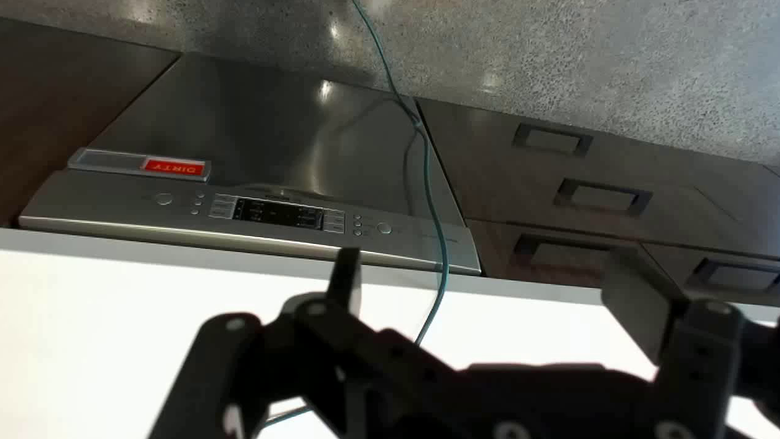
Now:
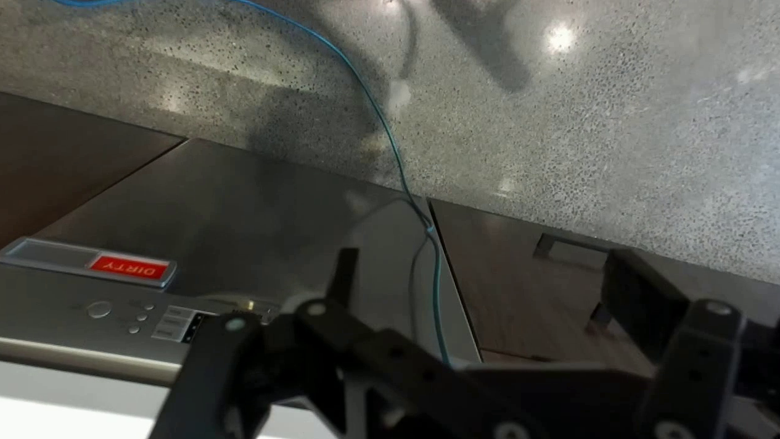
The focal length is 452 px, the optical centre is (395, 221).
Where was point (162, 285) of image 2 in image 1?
[204, 179]
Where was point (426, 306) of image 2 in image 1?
[419, 188]
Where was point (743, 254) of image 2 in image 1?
[705, 132]
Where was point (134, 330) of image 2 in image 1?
[194, 212]
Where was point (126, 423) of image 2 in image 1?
[205, 274]
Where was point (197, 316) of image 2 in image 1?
[239, 200]
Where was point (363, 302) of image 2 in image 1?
[367, 187]
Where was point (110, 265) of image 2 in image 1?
[159, 167]
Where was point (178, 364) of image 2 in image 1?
[234, 234]
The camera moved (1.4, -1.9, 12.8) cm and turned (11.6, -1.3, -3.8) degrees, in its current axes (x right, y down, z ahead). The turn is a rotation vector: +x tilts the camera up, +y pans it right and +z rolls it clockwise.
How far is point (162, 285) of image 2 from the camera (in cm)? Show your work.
Same point in image 1: (204, 179)
Lens distortion: small
Without the rotation = (204, 179) rotated by (-11.6, 1.3, 3.8) degrees = (216, 259)
Disparity in x = 216 - 162 = 54 px
Pixels from centre = 216 - 395 = -179 px
Depth = (focal length * move right - pixels from centre * move ahead) / disparity = (452 * 1.4 - (-179) * 12.8) / 54 = (632.8 - (-2291.2)) / 54 = 2924 / 54 = 54.1 cm
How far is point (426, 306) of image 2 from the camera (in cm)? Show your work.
Same point in image 1: (419, 188)
Lens distortion: small
Without the rotation = (419, 188) rotated by (-11.6, 1.3, 3.8) degrees = (429, 282)
Disparity in y = 282 - 306 = -24 px
Pixels from centre = 282 - 221 = 61 px
Depth = (focal length * move down - pixels from centre * move ahead) / disparity = (452 * (-1.9) - 61 * 12.8) / (-24) = (-858.8 - 780.8) / (-24) = -1639.6 / (-24) = 68.3 cm
